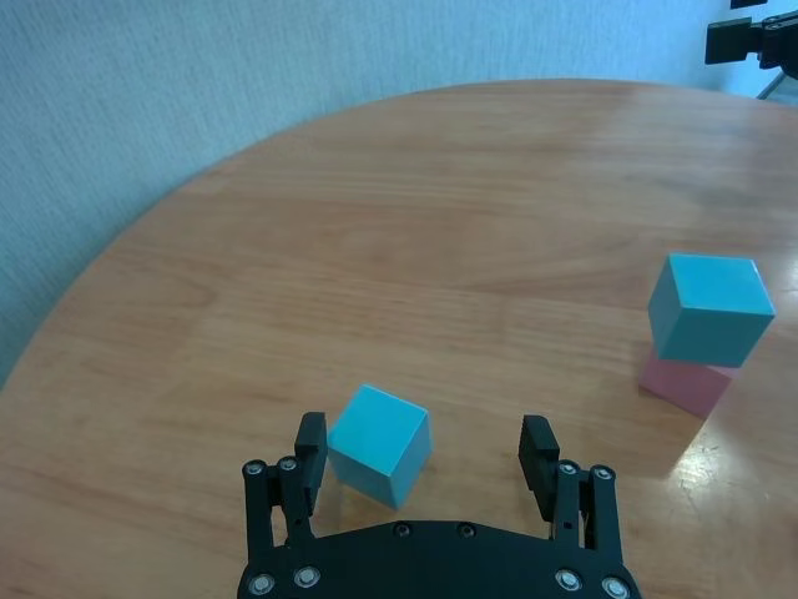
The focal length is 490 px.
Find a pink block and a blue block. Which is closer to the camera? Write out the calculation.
Pink block: pixel (693, 387), depth ~ 19.9 cm
Blue block: pixel (711, 308), depth ~ 16.9 cm
Depths: 16.9 < 19.9
Closer: blue block
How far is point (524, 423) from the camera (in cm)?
17.5
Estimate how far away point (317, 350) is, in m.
0.26
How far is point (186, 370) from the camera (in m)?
0.26
